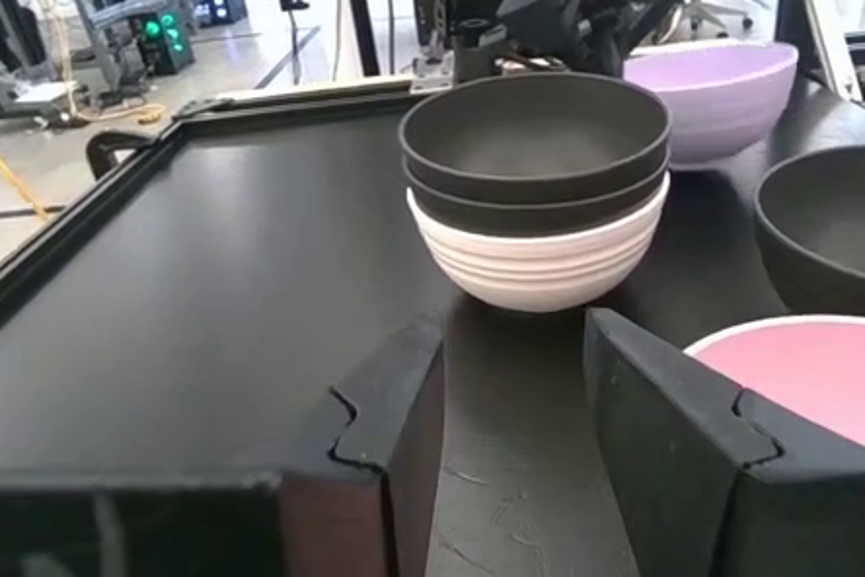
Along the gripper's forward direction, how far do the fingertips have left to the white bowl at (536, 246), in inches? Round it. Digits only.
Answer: 7
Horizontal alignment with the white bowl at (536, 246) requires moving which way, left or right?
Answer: right
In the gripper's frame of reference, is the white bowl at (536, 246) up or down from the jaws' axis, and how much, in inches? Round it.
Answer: down 2
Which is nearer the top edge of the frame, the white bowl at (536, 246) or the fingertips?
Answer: the white bowl at (536, 246)
